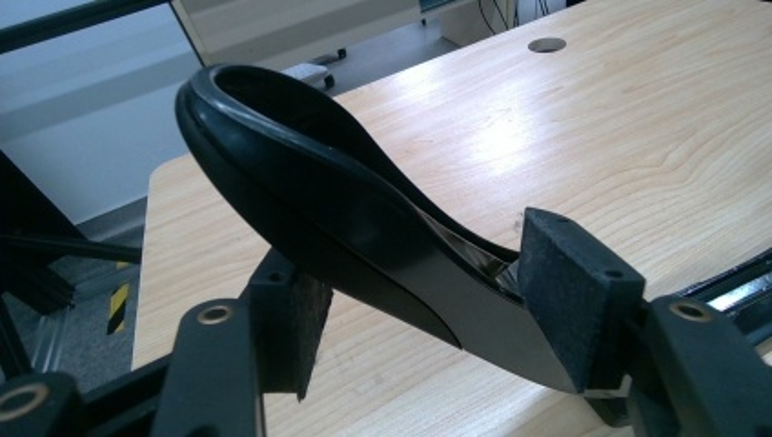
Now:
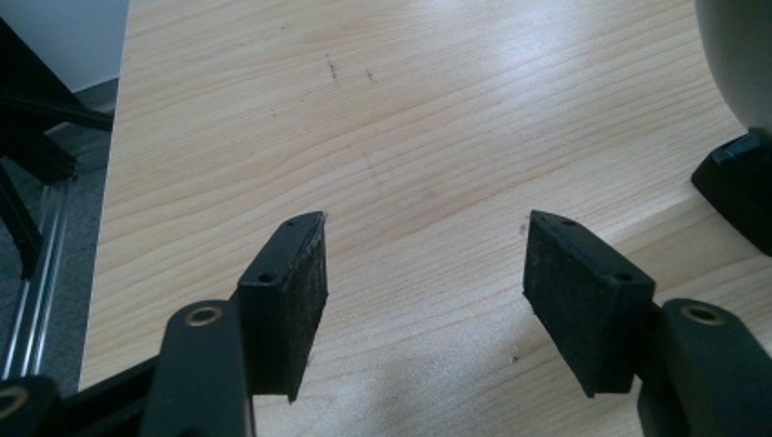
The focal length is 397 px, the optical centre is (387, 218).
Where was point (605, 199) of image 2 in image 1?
[502, 380]
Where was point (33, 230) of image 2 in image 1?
[26, 364]
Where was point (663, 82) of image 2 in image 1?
hidden
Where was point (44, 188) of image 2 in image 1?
[41, 318]
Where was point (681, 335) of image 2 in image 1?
on the gripper
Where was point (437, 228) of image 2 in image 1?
[385, 410]
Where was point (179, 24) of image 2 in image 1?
[187, 218]
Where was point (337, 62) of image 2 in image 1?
hidden
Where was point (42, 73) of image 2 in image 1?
[52, 214]
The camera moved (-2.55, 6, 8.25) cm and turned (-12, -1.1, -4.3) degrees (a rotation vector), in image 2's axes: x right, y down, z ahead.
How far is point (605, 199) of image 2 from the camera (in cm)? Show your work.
In image 1: (502, 380)
Lens distortion: small
Without the rotation = (502, 380) rotated by (12, 1.1, 4.3) degrees = (494, 298)
Disparity in x = 494 - 605 = -111 px
Pixels from centre = 494 - 387 = 107 px
Depth = (focal length × move right - pixels from centre × move ahead) / disparity = (397 × (-2.55) - 107 × 8.25) / (-111) = (-1012.35 - 882.75) / (-111) = -1895.1 / (-111) = 17.1 cm
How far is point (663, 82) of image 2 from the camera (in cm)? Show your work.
In image 1: hidden, so can't triangulate
Estimated depth ≈ 20.2 cm
